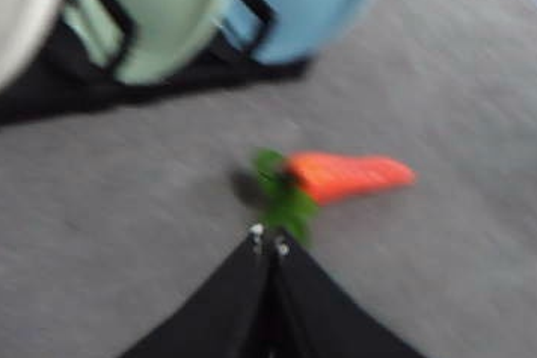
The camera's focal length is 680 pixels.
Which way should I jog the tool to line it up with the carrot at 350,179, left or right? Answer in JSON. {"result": "right"}
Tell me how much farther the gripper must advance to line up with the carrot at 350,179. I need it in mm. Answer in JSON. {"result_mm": 372}
